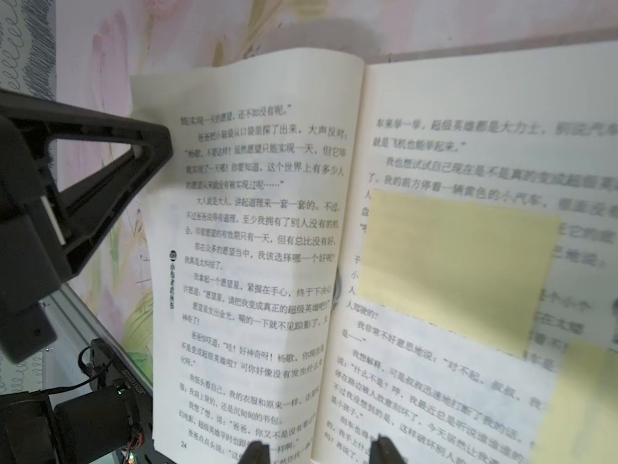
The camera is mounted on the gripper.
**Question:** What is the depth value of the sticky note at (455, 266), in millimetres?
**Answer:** Roughly 137 millimetres.

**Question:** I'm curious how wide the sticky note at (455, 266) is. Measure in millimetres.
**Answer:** Around 50 millimetres, I'd say.

